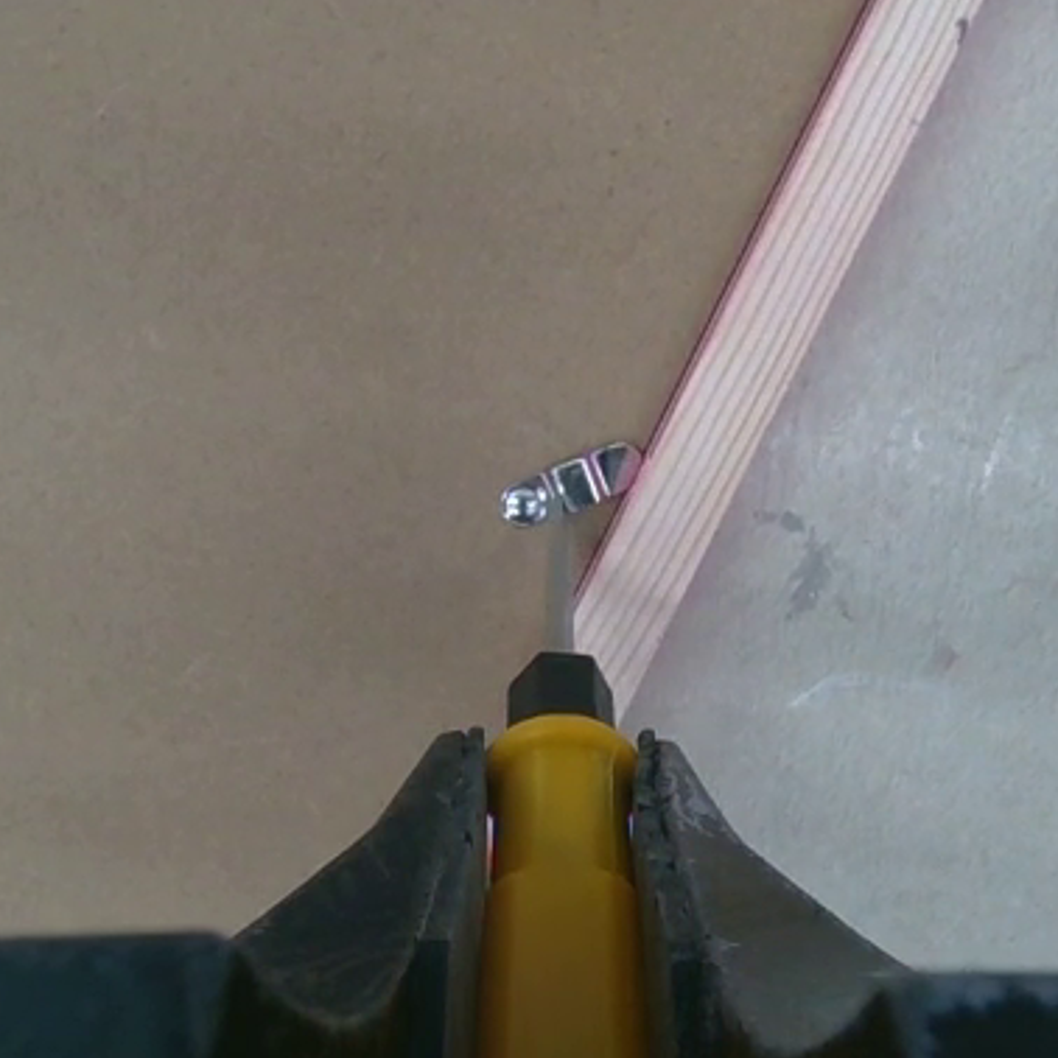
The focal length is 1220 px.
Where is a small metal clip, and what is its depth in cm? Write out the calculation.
Pixel: (589, 480)
Edges: (502, 513), (643, 458)
Span in pixels = sqrt((643 - 502)^2 + (513 - 458)^2) = 151 px
True span: about 2.4 cm
Depth = focal length * true span / span in pixels = 1220 * 2.4 / 151 = 19.4 cm
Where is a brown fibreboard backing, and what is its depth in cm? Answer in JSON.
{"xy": [29, 247], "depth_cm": 18.8}
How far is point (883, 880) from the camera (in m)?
0.22
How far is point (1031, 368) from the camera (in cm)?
20.5
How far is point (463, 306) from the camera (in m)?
0.20
